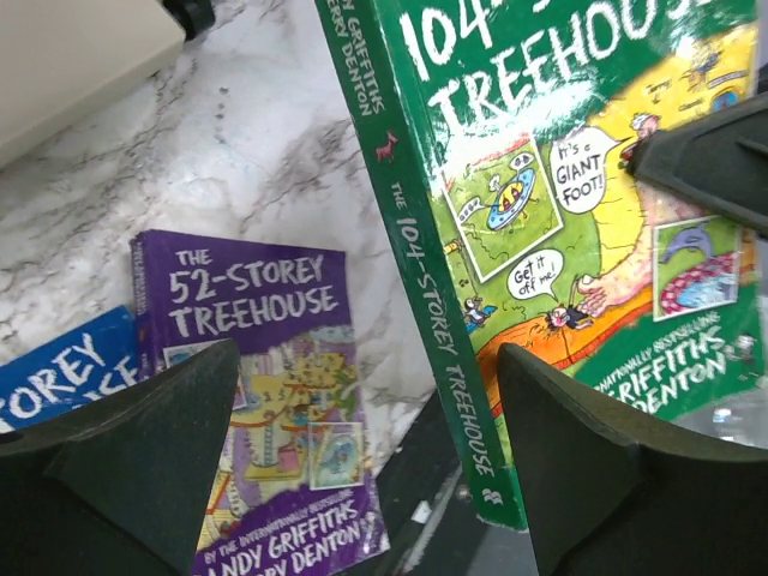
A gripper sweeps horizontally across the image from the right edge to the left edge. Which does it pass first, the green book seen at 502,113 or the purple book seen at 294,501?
the green book
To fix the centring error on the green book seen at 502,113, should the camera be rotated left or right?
right
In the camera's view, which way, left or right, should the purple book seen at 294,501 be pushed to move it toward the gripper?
right
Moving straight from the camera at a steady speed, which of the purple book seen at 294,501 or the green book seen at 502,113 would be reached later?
the purple book
